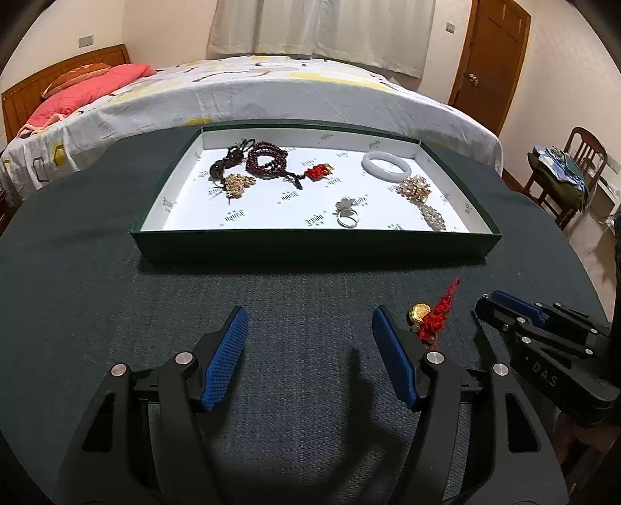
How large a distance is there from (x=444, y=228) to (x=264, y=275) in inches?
7.41

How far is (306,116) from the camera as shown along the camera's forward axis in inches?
17.90

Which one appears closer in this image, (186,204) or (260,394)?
(260,394)

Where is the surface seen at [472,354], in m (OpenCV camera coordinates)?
(0.121, 0.077, 0.137)

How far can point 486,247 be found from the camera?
19.2cm

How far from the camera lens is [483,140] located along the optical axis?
0.48 meters

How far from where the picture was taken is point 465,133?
1.570ft

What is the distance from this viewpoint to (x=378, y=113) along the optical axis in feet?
1.50

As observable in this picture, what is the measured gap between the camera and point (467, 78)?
1.34 metres

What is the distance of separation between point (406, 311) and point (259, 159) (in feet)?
0.78

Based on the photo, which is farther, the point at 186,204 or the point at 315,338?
the point at 186,204

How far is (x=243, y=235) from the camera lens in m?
0.15

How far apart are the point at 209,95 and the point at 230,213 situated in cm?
40.1

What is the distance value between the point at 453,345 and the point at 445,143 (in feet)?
1.80

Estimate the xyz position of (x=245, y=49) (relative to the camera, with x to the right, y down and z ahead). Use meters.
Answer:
(-0.471, -1.465, 1.233)

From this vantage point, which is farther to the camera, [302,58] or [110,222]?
[302,58]

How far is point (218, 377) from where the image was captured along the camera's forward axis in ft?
0.24

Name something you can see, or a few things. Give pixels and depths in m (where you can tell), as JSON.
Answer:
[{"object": "silver ring", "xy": [347, 218]}, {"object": "bed", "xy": [252, 93], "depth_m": 0.421}, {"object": "wooden door", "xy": [492, 58]}, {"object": "white bangle", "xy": [385, 166]}, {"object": "dark cloth", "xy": [117, 291], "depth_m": 0.139}]
